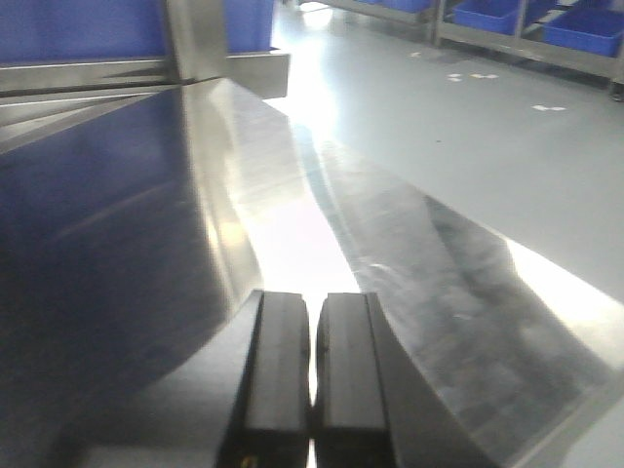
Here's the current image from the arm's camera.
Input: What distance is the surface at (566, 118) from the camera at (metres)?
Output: About 2.176 metres from the camera.
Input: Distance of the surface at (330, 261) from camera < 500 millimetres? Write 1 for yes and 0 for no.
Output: 1
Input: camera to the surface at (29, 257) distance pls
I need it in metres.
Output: About 0.341 metres.
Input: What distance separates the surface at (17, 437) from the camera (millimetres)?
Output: It's roughly 225 millimetres from the lens.
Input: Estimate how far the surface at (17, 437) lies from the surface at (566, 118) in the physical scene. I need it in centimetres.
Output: They're about 242.2 centimetres apart.
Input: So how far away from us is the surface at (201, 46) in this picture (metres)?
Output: Somewhere near 0.643 metres.
